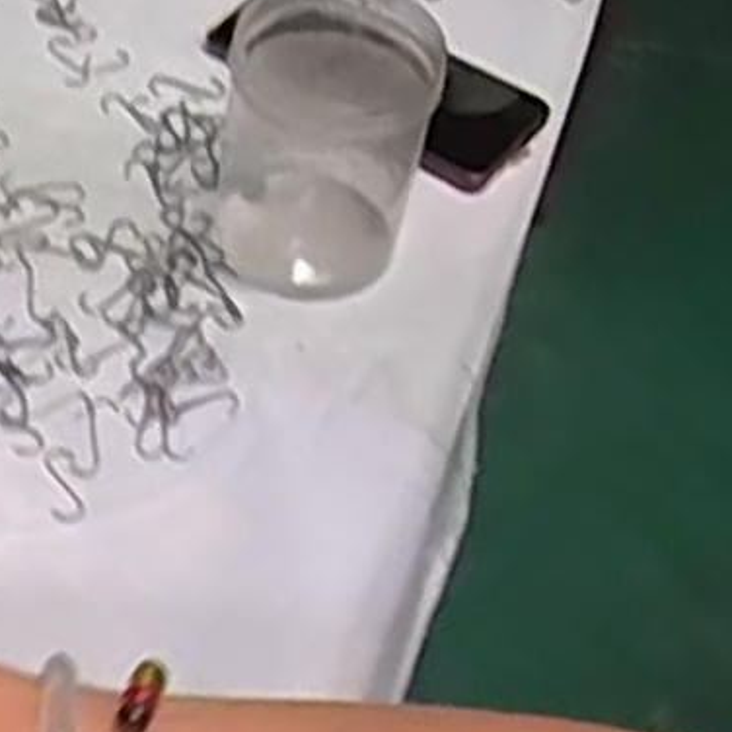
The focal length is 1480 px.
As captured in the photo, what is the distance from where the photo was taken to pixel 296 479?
596mm

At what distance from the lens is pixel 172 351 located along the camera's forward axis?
2.024ft

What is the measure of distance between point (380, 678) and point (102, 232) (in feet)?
0.774

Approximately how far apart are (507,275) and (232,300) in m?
0.133

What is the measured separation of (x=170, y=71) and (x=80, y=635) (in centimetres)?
30.8

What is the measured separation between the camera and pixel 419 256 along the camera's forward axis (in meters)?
0.678

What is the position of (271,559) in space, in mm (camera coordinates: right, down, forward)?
(-36, 74, 571)

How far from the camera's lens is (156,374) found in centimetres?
61.0

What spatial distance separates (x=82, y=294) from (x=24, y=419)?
0.069 metres

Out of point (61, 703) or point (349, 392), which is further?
point (349, 392)

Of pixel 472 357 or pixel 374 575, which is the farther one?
pixel 472 357

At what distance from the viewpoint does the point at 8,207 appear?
65.4 centimetres

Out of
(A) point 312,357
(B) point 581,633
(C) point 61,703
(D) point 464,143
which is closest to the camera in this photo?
(C) point 61,703

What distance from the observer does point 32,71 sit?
2.335 feet

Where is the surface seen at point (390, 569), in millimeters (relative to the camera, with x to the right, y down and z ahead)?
(9, 78, 576)

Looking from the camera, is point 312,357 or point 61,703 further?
point 312,357

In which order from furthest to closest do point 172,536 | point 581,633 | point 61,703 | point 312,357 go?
1. point 581,633
2. point 312,357
3. point 172,536
4. point 61,703

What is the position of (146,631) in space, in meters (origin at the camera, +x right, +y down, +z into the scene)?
(-0.079, 0.096, 0.536)

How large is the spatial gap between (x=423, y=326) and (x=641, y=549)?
37.53 inches

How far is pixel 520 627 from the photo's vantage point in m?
1.575

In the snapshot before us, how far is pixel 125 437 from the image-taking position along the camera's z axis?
589 mm

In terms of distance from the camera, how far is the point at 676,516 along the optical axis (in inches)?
60.65

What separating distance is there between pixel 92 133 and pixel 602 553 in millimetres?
993
